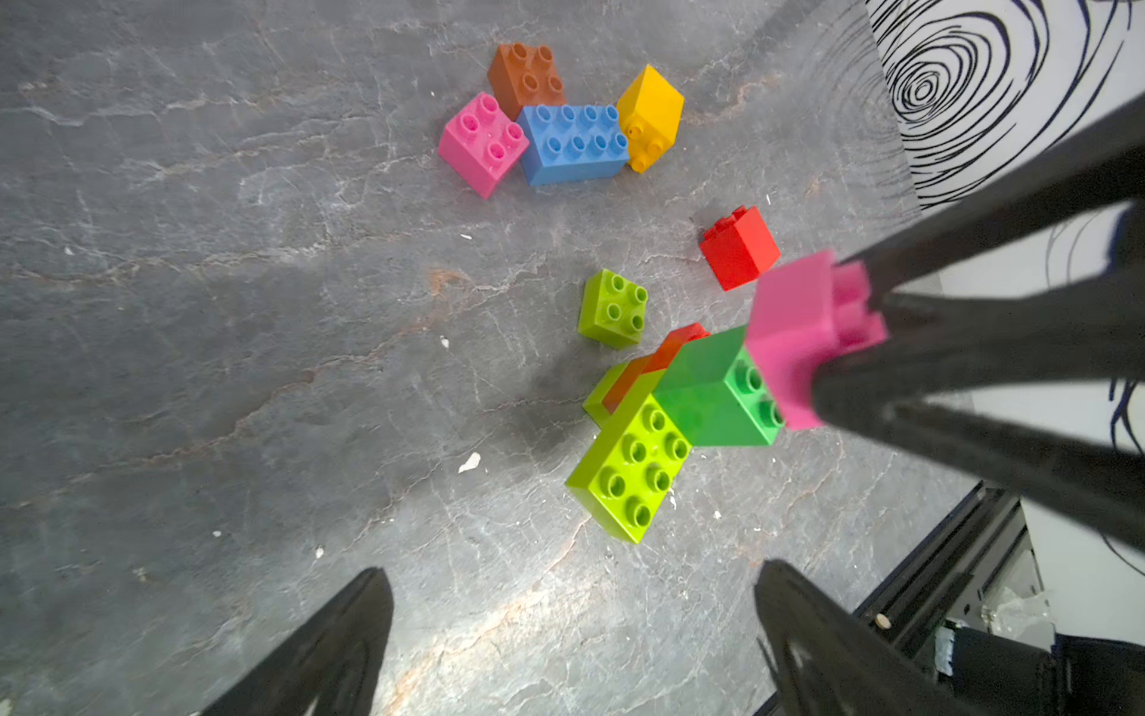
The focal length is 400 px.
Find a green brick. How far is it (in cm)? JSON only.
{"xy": [622, 478], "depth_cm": 15.5}
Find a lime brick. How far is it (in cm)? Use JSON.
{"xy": [614, 304], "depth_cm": 21.4}
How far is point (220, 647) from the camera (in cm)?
13.6
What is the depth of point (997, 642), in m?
0.330
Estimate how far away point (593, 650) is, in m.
0.203
